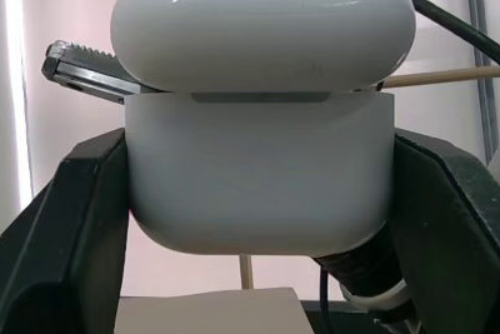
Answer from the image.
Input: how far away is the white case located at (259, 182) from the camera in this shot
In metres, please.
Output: 0.087m
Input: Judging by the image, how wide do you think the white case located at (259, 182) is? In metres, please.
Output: 0.028m
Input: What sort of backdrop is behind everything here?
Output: A pale, pinkish-white wall
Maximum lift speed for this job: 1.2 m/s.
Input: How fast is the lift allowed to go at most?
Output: The lift can go at up to 1.2 m/s.
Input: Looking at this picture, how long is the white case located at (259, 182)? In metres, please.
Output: 0.047m
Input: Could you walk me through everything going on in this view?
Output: A glossy white case with rounded edges and a hinged lid is held between two black gripper fingers. Behind it are a metallic tool-like piece with a ridged edge, a light wooden rod, and some black cables. The background is a pale, pinkish-white wall with a bright strip of light on the left.
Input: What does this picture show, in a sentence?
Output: It shows a close-up of a rounded white case between two dark gripper fingers, with a few objects and cables behind it.
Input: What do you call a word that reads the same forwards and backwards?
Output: A word that reads the same in both directions is called a palindrome.
